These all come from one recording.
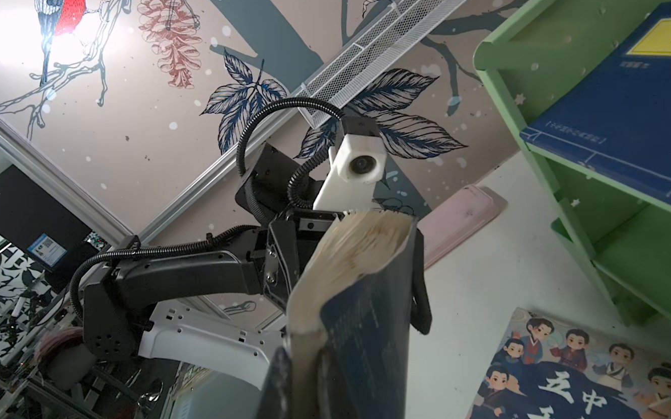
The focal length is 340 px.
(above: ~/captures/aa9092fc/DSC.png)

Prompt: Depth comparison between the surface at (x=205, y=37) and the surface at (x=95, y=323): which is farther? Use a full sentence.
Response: Comparing the surface at (x=205, y=37) with the surface at (x=95, y=323), the object at greater depth is the surface at (x=205, y=37).

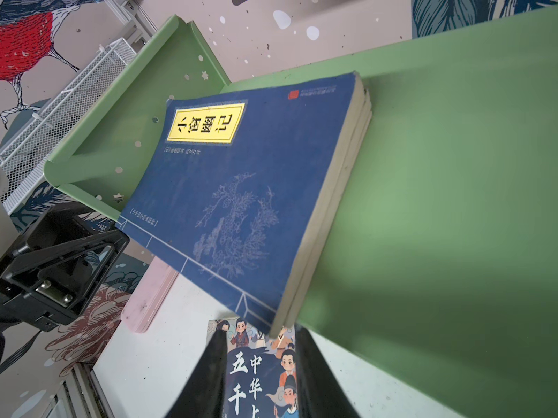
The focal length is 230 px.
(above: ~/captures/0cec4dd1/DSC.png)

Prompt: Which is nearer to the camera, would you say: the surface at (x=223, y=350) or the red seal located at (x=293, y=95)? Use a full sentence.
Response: In the comparison between the surface at (x=223, y=350) and the red seal located at (x=293, y=95), the closer to the camera is the surface at (x=223, y=350).

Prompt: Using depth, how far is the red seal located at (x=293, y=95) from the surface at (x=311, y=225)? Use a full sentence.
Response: Going straight from the red seal located at (x=293, y=95) to the surface at (x=311, y=225) covers 79 mm.

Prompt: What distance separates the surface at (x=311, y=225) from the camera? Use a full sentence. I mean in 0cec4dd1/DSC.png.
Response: Along the camera's viewing axis, the surface at (x=311, y=225) is 112 mm out.

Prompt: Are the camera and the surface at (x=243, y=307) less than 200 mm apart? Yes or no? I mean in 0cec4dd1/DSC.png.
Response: yes

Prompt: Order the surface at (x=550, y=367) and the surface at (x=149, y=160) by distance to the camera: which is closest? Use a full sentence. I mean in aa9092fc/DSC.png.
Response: Comparing the surface at (x=550, y=367) and the surface at (x=149, y=160), the smaller distance from the camera belongs to the surface at (x=550, y=367).

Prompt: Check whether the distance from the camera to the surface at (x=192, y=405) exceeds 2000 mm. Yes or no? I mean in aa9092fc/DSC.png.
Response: no

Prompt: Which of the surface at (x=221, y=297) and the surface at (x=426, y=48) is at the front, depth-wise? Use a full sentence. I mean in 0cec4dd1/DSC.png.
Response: Comparing how far the surface at (x=221, y=297) and the surface at (x=426, y=48) are from the camera, the nearer is the surface at (x=221, y=297).

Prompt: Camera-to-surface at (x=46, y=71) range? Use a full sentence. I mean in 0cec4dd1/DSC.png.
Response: Seen from the camera, the surface at (x=46, y=71) lies at a depth of 436 mm.

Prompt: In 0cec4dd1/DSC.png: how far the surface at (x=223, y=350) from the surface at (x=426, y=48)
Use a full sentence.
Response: Taking depth into account, the surface at (x=223, y=350) and the surface at (x=426, y=48) are 204 mm apart.

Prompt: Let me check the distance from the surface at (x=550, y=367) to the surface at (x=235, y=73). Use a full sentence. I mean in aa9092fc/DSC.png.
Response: A straight line from the surface at (x=550, y=367) to the surface at (x=235, y=73) would be 639 mm long.

